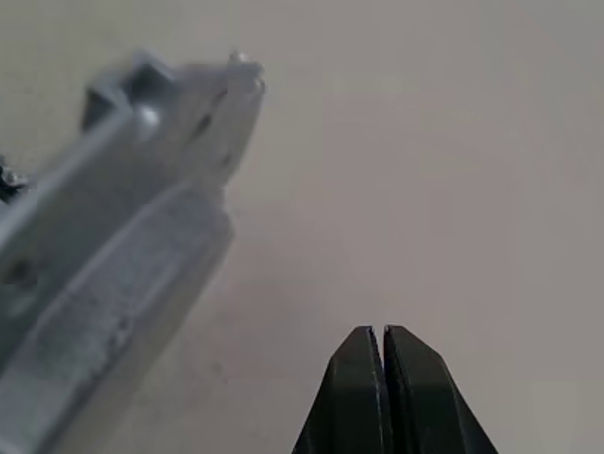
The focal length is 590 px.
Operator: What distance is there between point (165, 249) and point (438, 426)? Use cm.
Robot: 5.0cm.
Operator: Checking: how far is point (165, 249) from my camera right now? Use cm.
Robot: 9.5cm.
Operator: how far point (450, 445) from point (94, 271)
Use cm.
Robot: 5.5cm.
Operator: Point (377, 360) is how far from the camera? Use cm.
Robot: 8.5cm.
